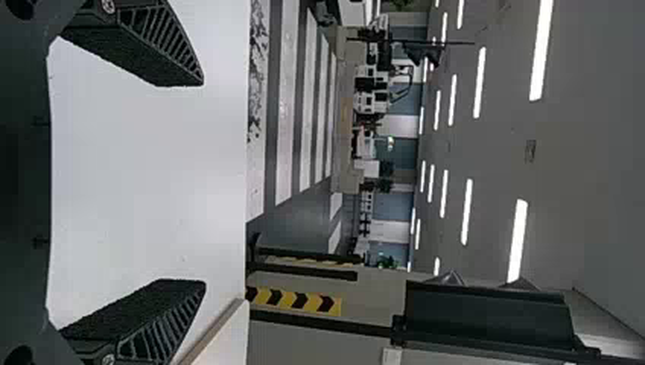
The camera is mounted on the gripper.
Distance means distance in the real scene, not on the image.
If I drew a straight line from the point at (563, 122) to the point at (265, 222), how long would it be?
9.8 feet.

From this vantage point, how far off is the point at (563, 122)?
10.3 feet.

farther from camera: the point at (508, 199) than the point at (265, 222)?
Yes.

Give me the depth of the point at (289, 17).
10.7 feet.

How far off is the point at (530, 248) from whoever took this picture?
11.8 feet.

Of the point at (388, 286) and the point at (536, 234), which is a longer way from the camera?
The point at (536, 234).

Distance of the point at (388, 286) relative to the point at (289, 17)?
8.8 feet.

